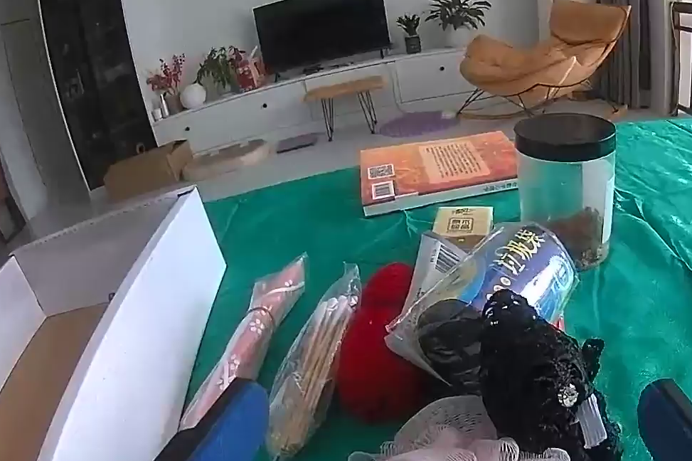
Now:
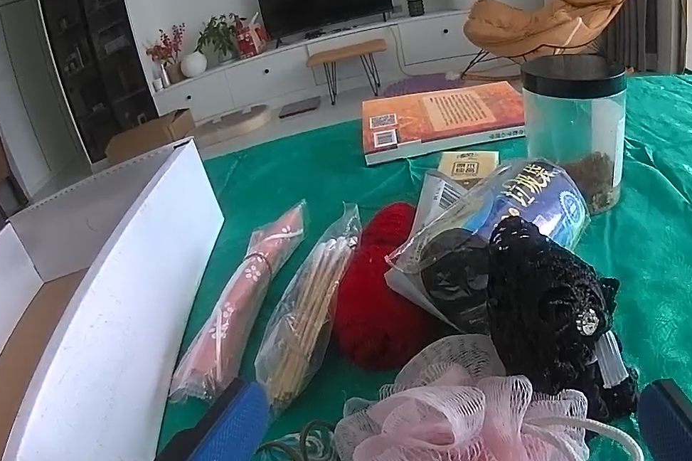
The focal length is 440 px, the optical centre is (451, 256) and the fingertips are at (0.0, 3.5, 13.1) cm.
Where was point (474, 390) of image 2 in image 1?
[466, 453]
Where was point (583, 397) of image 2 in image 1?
[566, 455]
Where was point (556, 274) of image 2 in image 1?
[541, 351]
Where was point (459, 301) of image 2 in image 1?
[454, 364]
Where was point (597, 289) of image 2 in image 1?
[579, 361]
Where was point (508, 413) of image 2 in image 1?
out of view
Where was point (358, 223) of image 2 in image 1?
[358, 283]
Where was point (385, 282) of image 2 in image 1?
[384, 344]
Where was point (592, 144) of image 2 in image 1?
[582, 199]
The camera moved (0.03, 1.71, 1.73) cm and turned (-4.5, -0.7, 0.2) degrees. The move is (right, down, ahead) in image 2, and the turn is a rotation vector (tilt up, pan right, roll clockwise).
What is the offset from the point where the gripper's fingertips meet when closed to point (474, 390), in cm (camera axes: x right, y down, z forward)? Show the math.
Match in image 1: (466, 453)
Lens distortion: too large to triangulate
Depth by eye: about 13.9 cm
Right of the camera: about 0.7 cm
Down from the camera: about 4.4 cm
Offset = (right, down, depth) - fingertips = (0.7, 4.4, 13.9) - (0.0, 3.5, 13.1) = (0.7, 0.9, 0.8) cm
Between the fingers? maybe
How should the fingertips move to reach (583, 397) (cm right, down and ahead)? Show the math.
Match in image 1: (566, 455)
Lens distortion: too large to triangulate
Depth by eye: about 16.3 cm
Right of the camera: about 5.2 cm
Down from the camera: about 5.6 cm
Offset = (right, down, depth) - fingertips = (5.2, 5.6, 16.3) - (0.0, 3.5, 13.1) = (5.2, 2.1, 3.2) cm
Between the fingers? no
